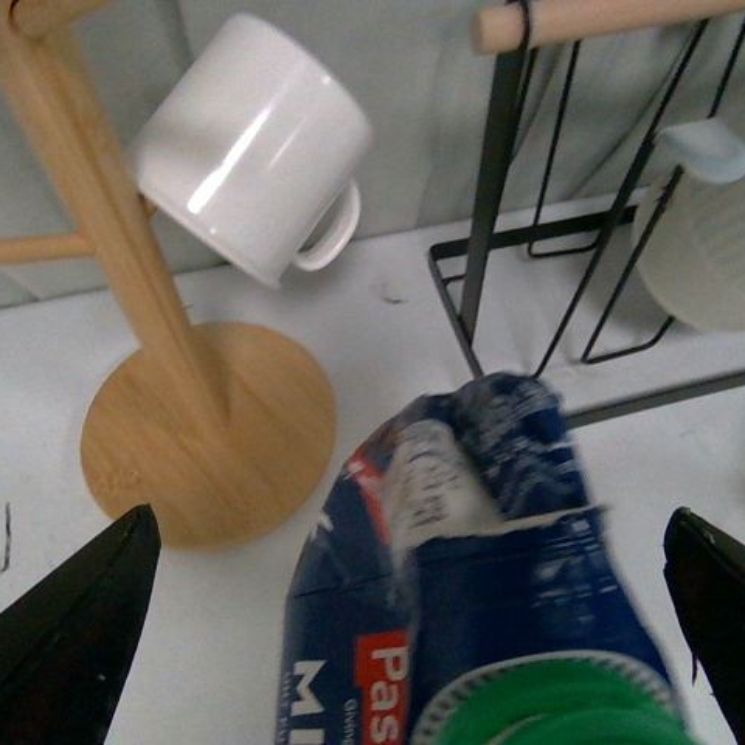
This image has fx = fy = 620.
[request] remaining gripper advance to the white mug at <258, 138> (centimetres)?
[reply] about 13.1 cm
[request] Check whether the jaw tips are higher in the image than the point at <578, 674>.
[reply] yes
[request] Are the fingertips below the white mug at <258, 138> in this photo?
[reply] yes
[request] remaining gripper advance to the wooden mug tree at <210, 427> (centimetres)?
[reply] about 16.6 cm
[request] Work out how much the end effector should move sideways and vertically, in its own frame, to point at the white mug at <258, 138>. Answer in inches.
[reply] left 1.4 in and up 1.5 in
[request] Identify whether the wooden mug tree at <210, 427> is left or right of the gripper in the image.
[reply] left
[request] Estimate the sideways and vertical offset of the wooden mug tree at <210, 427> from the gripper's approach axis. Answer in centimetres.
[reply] left 7.1 cm and down 9.6 cm
